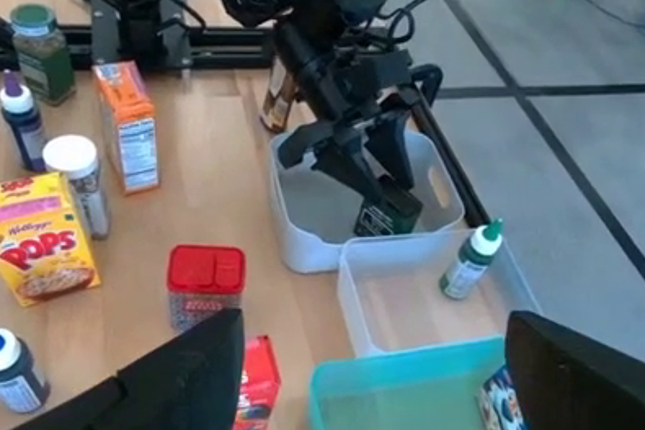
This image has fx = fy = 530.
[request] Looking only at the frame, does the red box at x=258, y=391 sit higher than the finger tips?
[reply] No.
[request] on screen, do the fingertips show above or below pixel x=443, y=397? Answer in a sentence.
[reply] The fingertips appear above pixel x=443, y=397 in the picture.
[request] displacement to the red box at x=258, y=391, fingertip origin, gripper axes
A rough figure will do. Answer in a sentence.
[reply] I'd say 6 centimeters to the left, 17 centimeters down and 22 centimeters forward.
